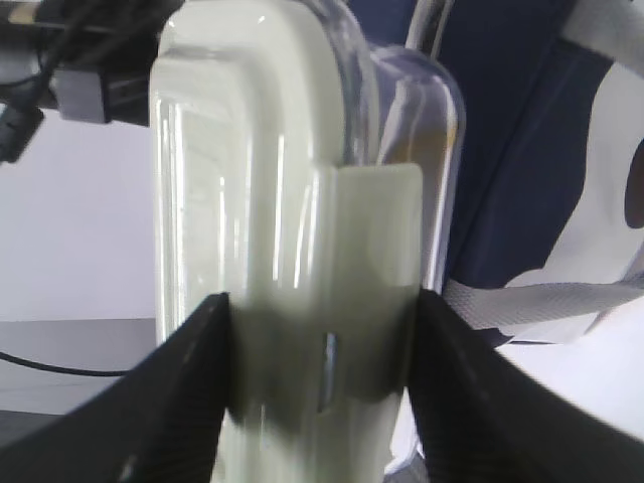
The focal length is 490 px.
pixel (428, 301) z distance from camera (mm) = 109
pixel (518, 394) → pixel (279, 382) length (mm) = 46
3D distance between pixel (293, 103) and pixel (428, 301) (mm) = 52
est. distance pixel (278, 397) to pixel (293, 459) (mm) = 14
pixel (278, 397) depth value (mm) = 102
depth at pixel (279, 382) (mm) = 101
pixel (293, 103) depth estimate (mm) = 91
